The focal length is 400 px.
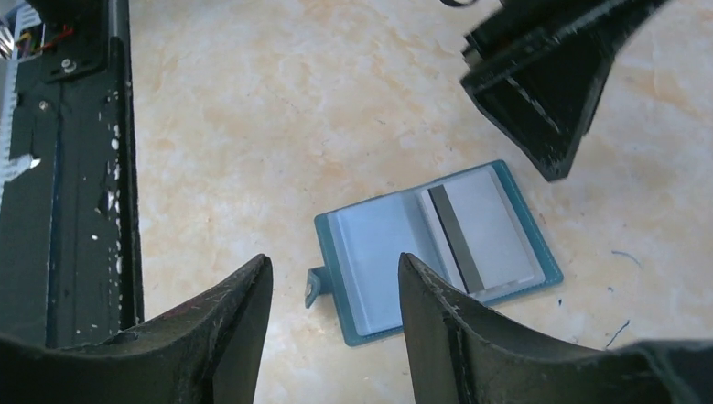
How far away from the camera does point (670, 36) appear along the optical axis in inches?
13.70

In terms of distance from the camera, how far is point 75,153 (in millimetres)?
377

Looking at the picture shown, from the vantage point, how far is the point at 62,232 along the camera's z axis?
0.343 m

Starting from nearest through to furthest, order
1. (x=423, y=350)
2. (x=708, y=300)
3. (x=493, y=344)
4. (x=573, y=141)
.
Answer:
(x=493, y=344)
(x=423, y=350)
(x=573, y=141)
(x=708, y=300)

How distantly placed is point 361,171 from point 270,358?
0.162 metres

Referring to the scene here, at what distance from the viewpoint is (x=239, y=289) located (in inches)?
4.16

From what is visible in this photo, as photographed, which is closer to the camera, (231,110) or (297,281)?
(297,281)

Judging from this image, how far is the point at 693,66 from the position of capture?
0.334 meters

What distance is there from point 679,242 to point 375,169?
22.5 cm

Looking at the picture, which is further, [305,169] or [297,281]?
[305,169]

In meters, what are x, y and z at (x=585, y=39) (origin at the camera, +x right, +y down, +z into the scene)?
(0.103, -0.073, 0.180)

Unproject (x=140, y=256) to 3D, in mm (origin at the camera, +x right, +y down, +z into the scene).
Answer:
(-184, 46, 329)

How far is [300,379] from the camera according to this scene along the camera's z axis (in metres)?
0.276

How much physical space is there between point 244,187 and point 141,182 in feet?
0.335

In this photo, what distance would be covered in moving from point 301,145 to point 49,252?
239 millimetres

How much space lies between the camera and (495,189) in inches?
12.15

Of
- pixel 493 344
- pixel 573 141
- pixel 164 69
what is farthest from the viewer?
pixel 164 69

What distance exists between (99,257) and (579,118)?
37.0cm

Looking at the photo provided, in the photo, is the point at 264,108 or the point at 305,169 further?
the point at 264,108

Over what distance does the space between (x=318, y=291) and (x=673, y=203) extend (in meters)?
0.268

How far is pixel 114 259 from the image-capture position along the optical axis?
12.96 inches

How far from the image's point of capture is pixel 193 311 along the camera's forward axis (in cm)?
8.9

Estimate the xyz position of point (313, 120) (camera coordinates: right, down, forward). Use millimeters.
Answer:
(-39, -74, 360)
